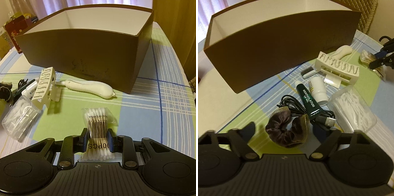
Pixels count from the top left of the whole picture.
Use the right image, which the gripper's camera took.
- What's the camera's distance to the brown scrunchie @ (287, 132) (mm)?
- Estimated at 142 mm.
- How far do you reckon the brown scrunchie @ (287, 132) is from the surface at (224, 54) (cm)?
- Roughly 13.9 cm.
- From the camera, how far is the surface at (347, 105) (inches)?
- It's roughly 6.5 in from the lens.
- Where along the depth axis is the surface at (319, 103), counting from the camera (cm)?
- It's roughly 18.0 cm from the lens.
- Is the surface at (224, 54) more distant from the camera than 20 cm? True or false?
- false
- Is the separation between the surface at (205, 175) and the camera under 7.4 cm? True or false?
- true
